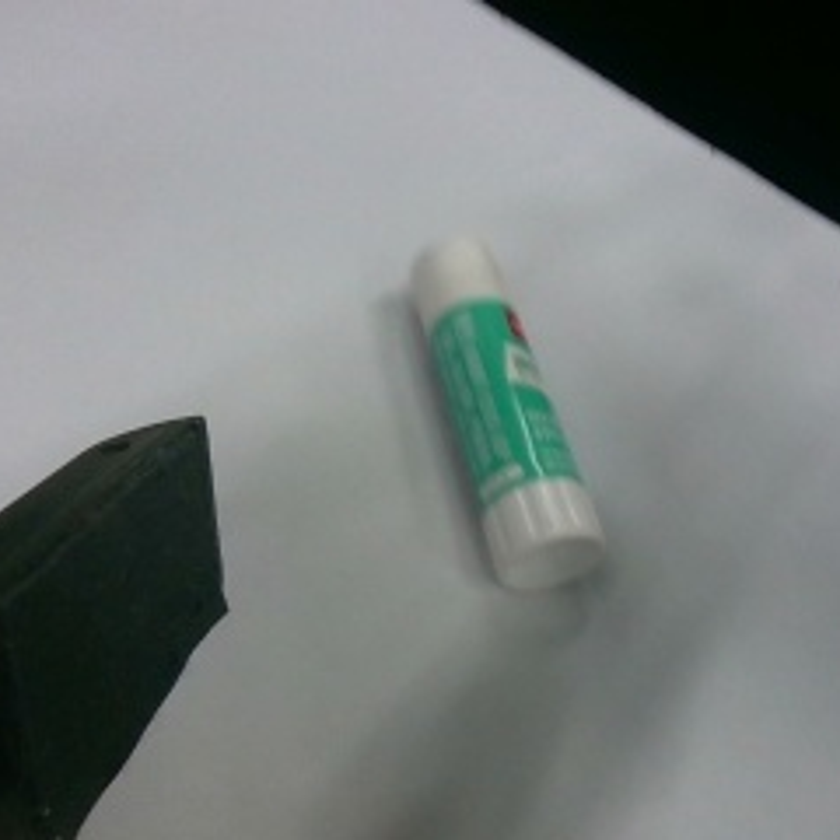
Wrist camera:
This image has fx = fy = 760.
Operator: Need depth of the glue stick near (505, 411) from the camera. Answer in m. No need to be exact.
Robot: The camera is separated from the glue stick near (505, 411) by 0.17 m.
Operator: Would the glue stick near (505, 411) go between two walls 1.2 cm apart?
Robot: no
